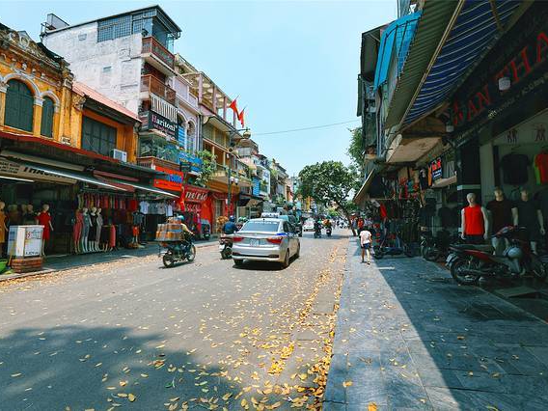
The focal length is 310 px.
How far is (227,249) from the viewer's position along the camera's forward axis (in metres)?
12.4

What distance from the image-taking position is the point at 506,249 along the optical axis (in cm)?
636

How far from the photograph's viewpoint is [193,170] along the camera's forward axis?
2436cm

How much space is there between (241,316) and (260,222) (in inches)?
223

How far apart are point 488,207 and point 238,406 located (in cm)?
736

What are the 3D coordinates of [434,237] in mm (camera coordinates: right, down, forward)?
(5686, 1144, 10556)

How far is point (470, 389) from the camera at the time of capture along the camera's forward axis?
261 centimetres

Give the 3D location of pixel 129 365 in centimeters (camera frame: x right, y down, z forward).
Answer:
(-158, 176, 344)

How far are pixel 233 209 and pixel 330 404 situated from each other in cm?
3171

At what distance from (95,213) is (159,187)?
537 cm

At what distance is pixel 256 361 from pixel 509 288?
17.8 ft

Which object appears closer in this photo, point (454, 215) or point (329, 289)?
point (329, 289)

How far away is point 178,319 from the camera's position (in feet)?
16.4

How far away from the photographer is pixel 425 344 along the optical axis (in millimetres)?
3565

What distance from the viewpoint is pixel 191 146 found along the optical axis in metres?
26.3

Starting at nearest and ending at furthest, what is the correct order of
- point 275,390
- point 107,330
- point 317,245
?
point 275,390, point 107,330, point 317,245

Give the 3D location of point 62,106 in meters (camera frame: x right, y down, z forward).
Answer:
(-10.30, -4.82, 15.40)

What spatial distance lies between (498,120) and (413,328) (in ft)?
15.8

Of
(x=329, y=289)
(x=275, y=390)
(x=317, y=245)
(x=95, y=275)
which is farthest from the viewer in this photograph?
(x=317, y=245)

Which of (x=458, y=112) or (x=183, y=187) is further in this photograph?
(x=183, y=187)

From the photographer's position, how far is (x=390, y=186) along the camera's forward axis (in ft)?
57.0

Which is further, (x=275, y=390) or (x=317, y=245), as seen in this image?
(x=317, y=245)

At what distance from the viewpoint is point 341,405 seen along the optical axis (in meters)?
2.52
